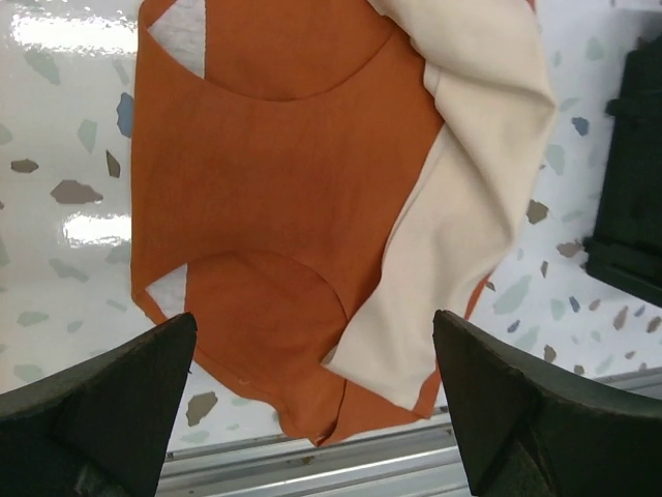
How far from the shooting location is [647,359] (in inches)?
13.40

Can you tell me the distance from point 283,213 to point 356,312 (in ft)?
0.247

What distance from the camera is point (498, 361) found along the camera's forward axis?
95mm

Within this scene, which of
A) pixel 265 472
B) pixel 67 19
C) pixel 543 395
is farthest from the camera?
pixel 265 472

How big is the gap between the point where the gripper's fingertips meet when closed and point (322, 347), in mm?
105

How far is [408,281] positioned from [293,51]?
0.142m

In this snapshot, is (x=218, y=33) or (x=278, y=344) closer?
(x=218, y=33)

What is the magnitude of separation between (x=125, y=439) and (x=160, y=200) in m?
0.125

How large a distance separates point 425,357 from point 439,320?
0.133 m

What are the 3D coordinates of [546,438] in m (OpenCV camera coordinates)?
(0.038, 0.034, 0.072)

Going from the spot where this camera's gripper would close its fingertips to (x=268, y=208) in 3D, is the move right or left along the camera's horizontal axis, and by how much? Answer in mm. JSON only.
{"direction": "left", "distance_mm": 28}

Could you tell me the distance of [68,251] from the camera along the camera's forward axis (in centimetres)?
19.6

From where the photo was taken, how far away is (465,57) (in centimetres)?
18.8

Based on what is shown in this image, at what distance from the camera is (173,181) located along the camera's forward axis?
193mm

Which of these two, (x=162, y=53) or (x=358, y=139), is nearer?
(x=162, y=53)

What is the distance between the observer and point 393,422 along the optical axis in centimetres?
27.5

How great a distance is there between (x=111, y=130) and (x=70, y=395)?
144mm

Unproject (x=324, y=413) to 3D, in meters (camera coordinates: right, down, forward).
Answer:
(-0.009, 0.104, 0.260)

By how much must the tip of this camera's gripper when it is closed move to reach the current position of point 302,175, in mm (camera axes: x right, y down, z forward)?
(-10, -64, 62)

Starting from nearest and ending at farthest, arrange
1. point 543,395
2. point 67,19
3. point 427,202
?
point 543,395 → point 67,19 → point 427,202

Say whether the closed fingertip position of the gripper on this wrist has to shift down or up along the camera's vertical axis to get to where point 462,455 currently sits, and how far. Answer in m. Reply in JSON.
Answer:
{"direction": "down", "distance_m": 0.036}

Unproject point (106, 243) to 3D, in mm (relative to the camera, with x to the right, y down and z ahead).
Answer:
(-115, -4, 199)

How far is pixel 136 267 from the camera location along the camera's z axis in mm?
202

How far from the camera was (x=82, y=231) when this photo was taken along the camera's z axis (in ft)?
0.638

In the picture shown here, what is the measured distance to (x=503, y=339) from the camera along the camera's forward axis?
0.289m

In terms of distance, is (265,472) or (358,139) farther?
(265,472)

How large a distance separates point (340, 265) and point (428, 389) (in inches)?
4.45
